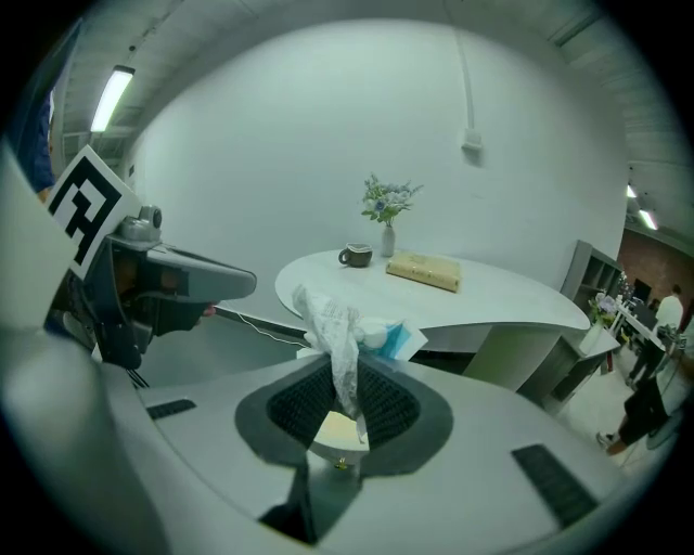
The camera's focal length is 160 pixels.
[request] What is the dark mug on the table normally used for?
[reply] It is normally used for drinking hot drinks such as coffee or tea.
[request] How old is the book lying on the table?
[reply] Can't tell from the photo.
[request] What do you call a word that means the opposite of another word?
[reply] A word with the opposite meaning is called an antonym.
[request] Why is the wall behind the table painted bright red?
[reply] It isn't red; it's a pale, whitish wall.
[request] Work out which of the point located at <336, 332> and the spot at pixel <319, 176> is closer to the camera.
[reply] point located at <336, 332>
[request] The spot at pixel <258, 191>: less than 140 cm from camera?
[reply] yes
